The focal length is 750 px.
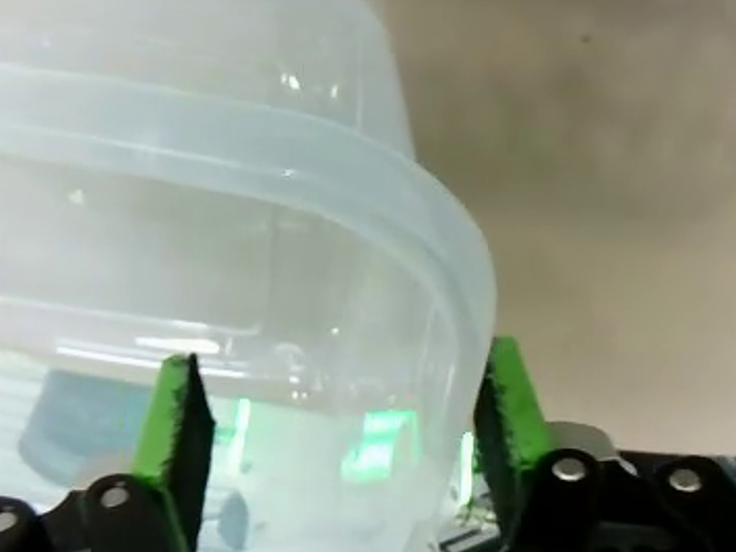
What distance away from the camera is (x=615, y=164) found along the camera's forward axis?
0.20m

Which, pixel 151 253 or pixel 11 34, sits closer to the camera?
pixel 11 34

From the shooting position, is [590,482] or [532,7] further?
[532,7]

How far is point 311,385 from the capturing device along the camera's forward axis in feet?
0.89

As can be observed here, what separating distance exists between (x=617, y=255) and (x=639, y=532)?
137mm

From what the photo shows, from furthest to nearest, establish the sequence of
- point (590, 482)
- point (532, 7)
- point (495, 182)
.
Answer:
point (495, 182), point (532, 7), point (590, 482)

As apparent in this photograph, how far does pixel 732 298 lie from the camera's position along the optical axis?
235 millimetres

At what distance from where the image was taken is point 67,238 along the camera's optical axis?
0.23m

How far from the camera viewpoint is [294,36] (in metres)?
0.17

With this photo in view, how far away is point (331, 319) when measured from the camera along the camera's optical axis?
0.25 metres

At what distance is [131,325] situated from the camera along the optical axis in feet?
0.84

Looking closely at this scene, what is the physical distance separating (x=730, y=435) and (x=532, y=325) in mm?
125

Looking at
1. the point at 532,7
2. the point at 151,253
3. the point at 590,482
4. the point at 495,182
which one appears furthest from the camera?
the point at 151,253

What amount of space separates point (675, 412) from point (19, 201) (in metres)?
0.25

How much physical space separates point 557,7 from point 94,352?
195 millimetres

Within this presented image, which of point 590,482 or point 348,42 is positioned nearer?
point 590,482

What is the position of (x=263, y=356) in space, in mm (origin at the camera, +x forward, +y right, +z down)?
(262, -37, 29)

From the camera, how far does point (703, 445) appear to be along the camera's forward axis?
0.30 meters

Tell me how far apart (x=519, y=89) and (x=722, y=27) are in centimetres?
5.5

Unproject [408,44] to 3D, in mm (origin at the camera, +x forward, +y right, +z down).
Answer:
(176, 10, -56)

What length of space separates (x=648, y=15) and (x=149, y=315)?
7.25 inches

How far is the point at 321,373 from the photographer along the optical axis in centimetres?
26.6

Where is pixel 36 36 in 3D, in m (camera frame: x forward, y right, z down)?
(0.174, -0.086, -0.061)
